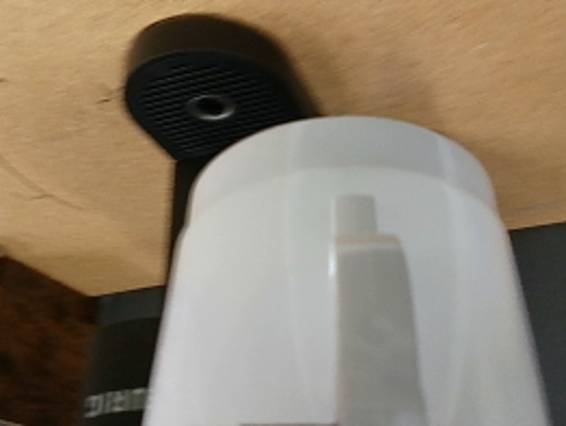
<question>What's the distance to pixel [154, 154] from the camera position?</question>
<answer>approx. 555 millimeters</answer>
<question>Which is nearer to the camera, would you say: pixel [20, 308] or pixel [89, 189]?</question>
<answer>pixel [89, 189]</answer>
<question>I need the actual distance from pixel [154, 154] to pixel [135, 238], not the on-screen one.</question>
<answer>approx. 171 millimeters</answer>
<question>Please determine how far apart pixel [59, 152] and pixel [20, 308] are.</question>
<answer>approx. 265 millimeters</answer>
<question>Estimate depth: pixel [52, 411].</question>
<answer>approx. 757 millimeters</answer>
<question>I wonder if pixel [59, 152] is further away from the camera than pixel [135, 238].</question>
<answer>no</answer>
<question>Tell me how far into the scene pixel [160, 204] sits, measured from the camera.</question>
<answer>approx. 634 millimeters</answer>
